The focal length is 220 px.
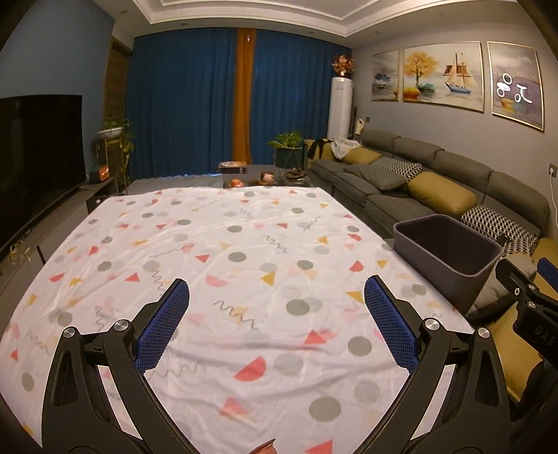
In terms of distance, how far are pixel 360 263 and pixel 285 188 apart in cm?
41.1

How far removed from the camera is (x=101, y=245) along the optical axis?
0.342m

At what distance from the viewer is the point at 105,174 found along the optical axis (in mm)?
1517

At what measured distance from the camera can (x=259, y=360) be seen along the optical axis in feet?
0.664

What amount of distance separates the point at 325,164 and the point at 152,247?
229.9cm

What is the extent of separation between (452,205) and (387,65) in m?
2.220

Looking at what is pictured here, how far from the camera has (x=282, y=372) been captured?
0.191m

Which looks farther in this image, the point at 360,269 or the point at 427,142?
the point at 427,142

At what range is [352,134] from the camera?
3150 mm

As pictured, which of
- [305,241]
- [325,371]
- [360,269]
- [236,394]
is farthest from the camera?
[305,241]

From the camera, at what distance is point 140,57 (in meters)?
1.959

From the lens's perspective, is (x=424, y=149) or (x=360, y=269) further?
(x=424, y=149)

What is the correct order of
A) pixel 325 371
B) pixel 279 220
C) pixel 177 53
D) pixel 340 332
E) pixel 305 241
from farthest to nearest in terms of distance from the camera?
pixel 177 53 > pixel 279 220 > pixel 305 241 > pixel 340 332 > pixel 325 371

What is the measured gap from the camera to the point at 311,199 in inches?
25.22

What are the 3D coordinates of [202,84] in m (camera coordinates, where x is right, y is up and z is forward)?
(-1.100, 2.027, 2.488)

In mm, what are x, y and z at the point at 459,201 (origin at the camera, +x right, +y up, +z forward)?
(1349, 180, 1198)

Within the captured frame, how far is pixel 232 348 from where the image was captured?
8.38 inches

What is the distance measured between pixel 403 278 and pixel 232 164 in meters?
1.761

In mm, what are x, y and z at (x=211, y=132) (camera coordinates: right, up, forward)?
(-989, 1379, 2846)

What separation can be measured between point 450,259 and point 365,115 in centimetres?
310.4

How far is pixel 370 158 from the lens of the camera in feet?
7.327

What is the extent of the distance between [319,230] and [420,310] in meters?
0.279
